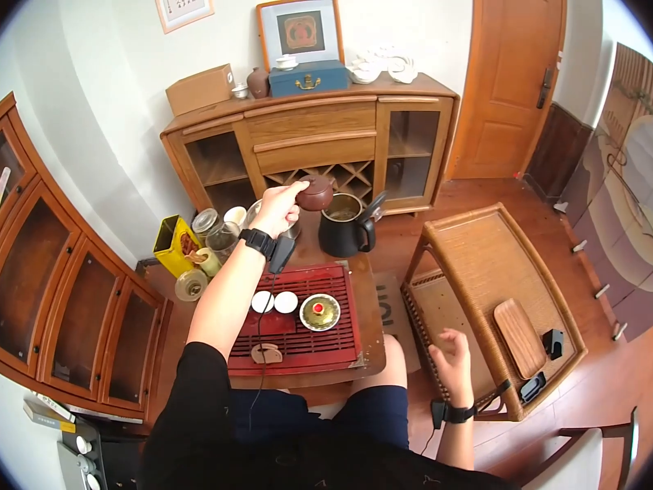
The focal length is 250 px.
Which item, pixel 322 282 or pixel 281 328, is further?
pixel 322 282

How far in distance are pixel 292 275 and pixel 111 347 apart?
1.044m

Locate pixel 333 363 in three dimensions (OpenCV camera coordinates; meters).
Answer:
(0.017, 0.258, 0.502)

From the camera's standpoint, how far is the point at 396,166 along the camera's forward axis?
6.139 ft

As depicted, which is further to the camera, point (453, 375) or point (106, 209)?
point (106, 209)

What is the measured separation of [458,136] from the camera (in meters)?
1.504

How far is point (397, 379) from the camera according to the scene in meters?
0.633

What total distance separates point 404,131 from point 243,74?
117.0 cm

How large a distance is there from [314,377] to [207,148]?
1.421 meters

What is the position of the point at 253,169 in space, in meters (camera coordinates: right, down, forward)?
(-0.358, -0.370, 1.156)

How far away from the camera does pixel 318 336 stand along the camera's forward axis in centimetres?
55.0

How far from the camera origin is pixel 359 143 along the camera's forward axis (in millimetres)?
1124

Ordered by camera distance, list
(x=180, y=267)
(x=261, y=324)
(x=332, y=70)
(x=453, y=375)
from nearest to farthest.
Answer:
(x=453, y=375) < (x=261, y=324) < (x=180, y=267) < (x=332, y=70)

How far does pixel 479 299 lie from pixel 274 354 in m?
0.577

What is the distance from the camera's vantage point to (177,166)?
40.47 inches

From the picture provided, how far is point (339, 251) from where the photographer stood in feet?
2.413

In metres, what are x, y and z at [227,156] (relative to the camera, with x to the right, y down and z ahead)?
(-0.578, -0.520, 1.321)

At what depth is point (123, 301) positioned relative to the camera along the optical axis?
951 millimetres

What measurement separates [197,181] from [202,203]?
14.7 cm

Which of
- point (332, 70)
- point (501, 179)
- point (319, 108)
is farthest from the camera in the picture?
point (501, 179)

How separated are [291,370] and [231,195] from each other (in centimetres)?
130.3

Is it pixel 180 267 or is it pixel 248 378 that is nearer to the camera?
pixel 248 378

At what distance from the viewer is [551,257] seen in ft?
5.076
